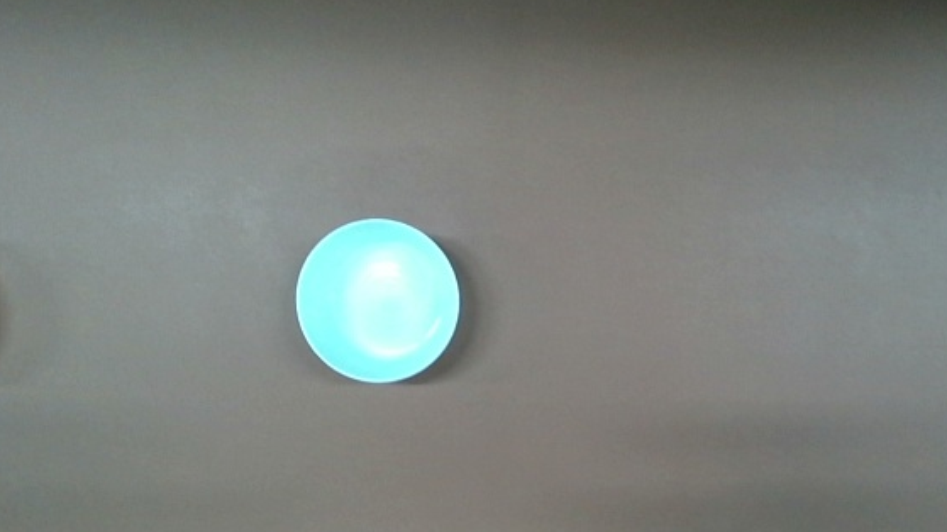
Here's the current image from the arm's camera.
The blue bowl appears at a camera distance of 51.4 cm.
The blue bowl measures 12.2 cm across.
